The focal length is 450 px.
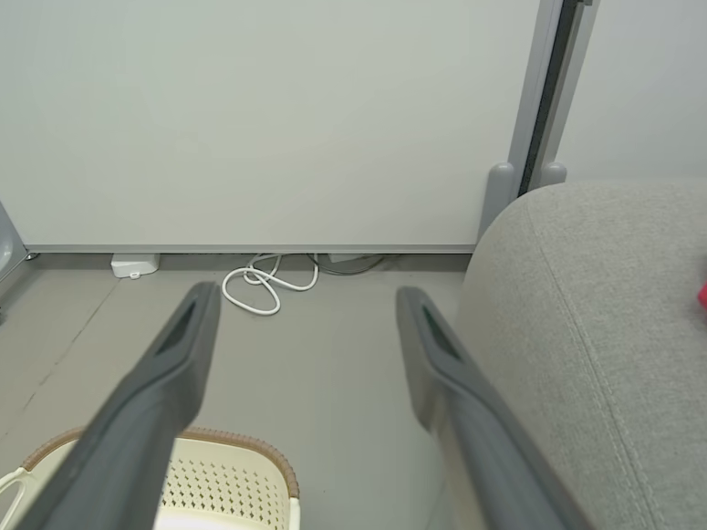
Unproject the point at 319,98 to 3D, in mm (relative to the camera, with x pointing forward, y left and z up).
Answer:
(678, 53, 252)

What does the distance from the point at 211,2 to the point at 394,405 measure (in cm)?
62.6

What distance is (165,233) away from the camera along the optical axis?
0.83 m

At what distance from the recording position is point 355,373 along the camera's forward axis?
700mm

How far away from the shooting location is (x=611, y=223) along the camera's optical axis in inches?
15.29

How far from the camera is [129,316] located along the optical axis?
2.605ft

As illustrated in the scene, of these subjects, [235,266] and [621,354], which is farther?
[235,266]

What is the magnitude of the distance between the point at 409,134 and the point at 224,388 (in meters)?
0.49

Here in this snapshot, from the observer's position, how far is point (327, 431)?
24.28 inches

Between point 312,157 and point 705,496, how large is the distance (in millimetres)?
640

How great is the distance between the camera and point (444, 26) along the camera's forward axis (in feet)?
2.03

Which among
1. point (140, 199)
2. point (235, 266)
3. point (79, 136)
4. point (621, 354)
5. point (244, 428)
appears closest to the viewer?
point (621, 354)

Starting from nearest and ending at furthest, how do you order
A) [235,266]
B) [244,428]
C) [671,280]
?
[671,280] → [244,428] → [235,266]

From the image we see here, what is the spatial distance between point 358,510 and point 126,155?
2.168 feet

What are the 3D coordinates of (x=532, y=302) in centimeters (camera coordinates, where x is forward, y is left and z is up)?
(36.5, -14.1, -3.0)

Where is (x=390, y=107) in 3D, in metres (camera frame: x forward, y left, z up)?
(0.685, -0.055, 0.239)

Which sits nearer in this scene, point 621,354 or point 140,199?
point 621,354

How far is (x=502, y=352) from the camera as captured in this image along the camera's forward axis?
381mm

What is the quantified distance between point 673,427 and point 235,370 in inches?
23.10

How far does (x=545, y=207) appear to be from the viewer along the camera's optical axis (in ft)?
1.45

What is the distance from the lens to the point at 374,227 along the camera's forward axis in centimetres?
81.6

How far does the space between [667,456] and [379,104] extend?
22.76 inches

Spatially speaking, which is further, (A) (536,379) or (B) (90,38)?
(B) (90,38)
